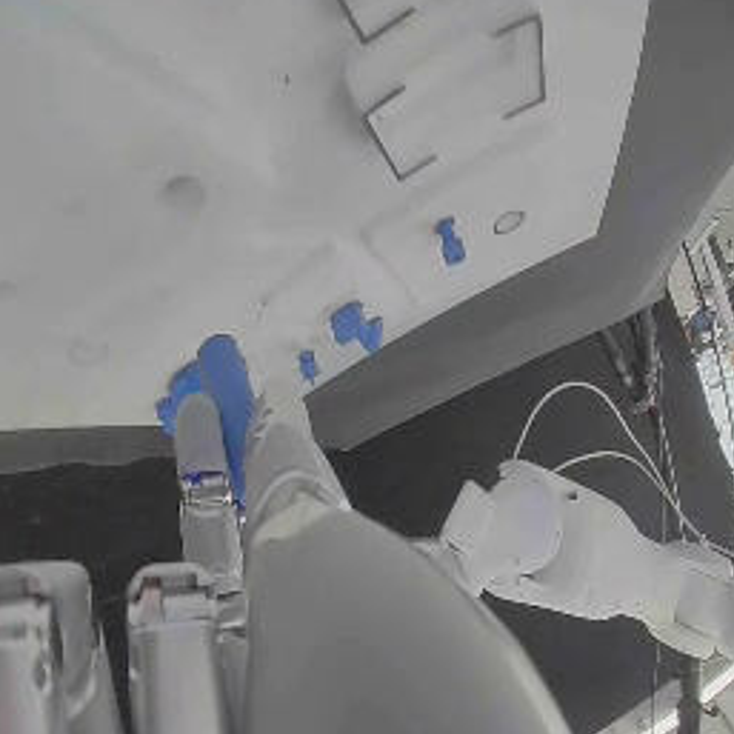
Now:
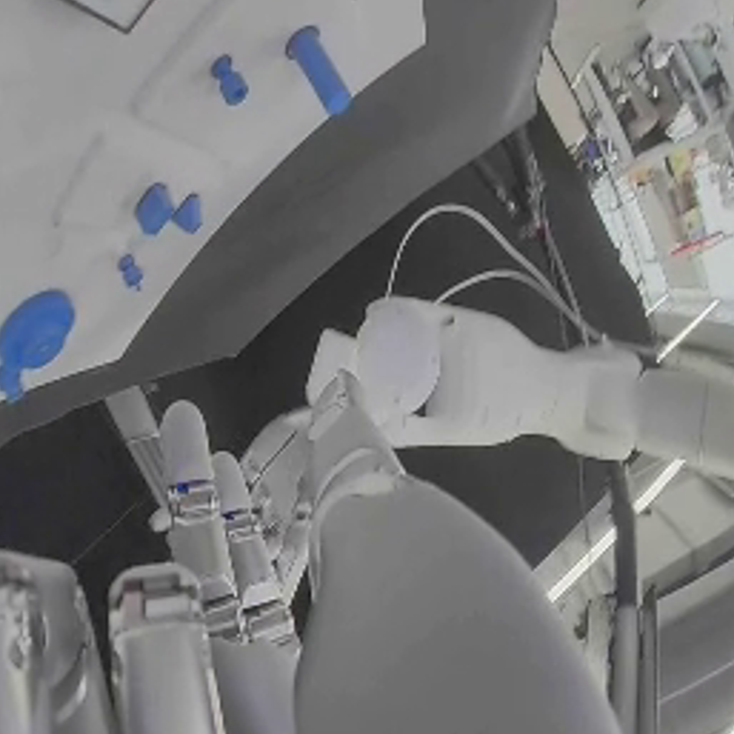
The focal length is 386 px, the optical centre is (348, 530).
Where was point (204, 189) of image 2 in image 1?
[388, 316]
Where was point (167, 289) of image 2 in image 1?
[321, 383]
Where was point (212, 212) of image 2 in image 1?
[387, 336]
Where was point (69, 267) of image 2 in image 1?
[258, 340]
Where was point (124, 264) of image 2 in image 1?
[304, 357]
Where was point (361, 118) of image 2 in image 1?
[525, 285]
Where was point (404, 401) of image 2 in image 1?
[523, 562]
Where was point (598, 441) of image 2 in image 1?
[683, 636]
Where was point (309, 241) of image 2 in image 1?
[447, 374]
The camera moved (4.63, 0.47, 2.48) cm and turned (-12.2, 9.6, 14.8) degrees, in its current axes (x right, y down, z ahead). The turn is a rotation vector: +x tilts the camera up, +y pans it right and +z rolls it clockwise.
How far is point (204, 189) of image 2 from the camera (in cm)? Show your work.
Match in image 1: (388, 316)
Lens distortion: too large to triangulate
Depth by eye ≈ 22.5 cm
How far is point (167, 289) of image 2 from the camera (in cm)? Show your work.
Match in image 1: (321, 383)
Lens distortion: too large to triangulate
Depth by eye ≈ 32.9 cm
